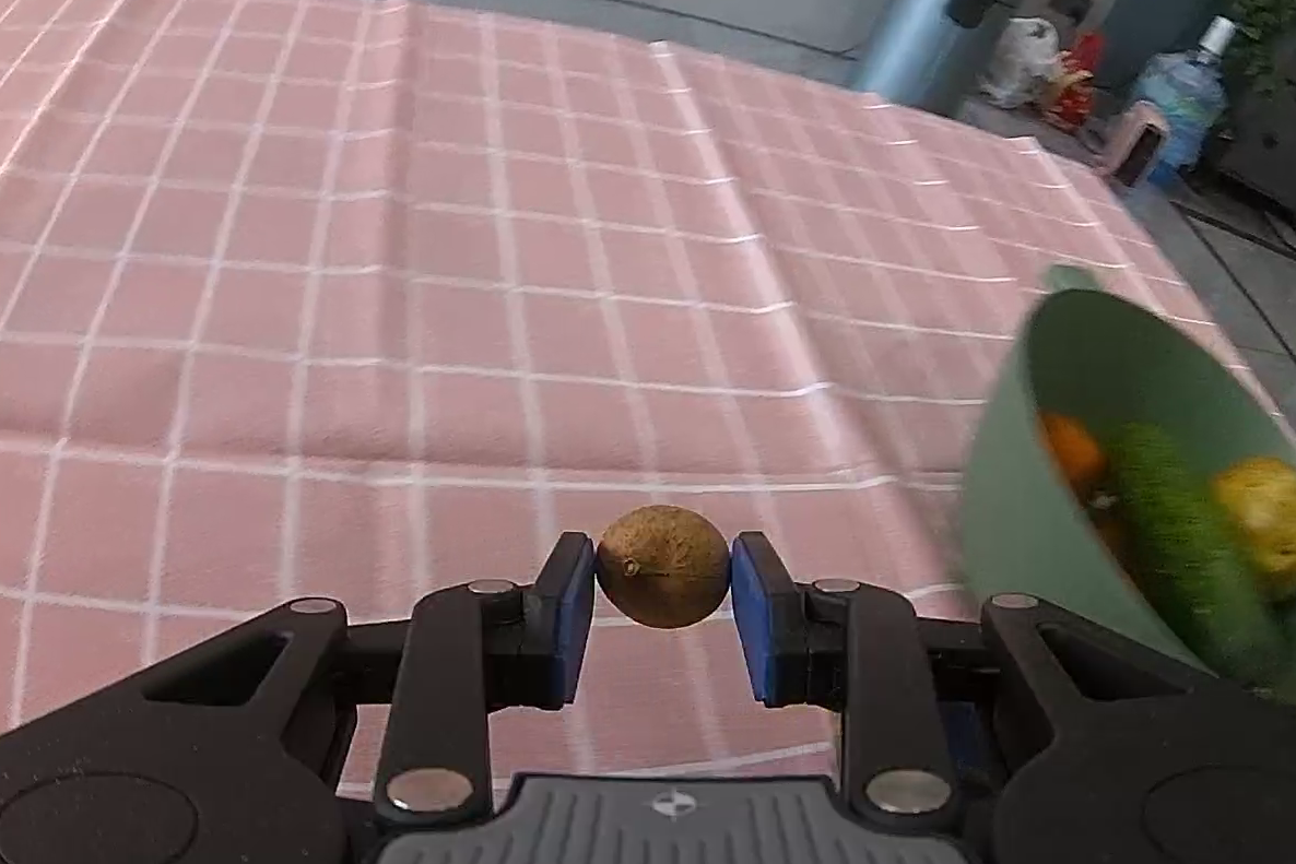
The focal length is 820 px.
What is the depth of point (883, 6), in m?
1.752
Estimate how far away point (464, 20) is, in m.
0.472
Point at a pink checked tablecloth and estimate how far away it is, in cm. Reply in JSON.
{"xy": [339, 284], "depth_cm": 29.3}
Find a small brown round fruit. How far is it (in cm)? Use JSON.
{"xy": [664, 580], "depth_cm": 14.6}
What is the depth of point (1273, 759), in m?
0.054
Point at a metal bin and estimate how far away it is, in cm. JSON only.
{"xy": [942, 24], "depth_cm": 146.8}
